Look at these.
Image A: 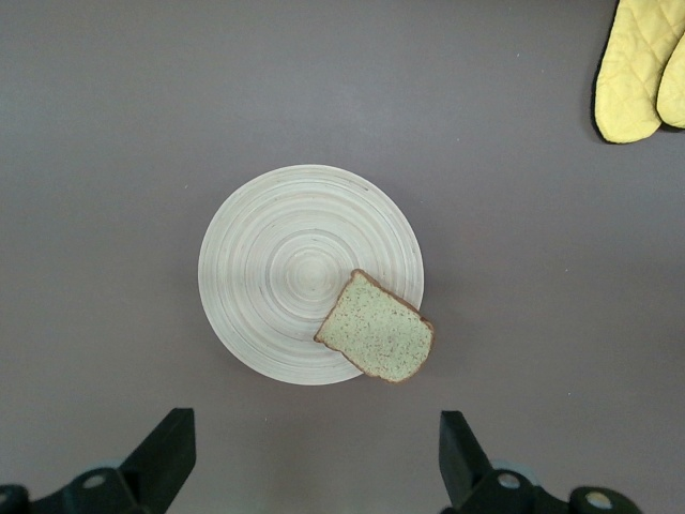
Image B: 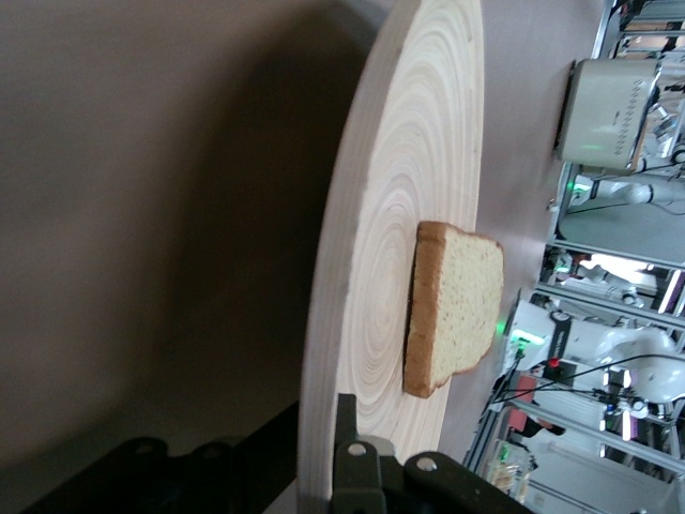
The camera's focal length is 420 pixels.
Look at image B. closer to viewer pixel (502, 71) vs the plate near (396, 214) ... The plate near (396, 214).
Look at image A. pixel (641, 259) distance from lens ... 58.2 centimetres.
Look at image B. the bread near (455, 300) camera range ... 26.2 centimetres.
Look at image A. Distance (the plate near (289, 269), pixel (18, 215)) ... 38.1 centimetres.
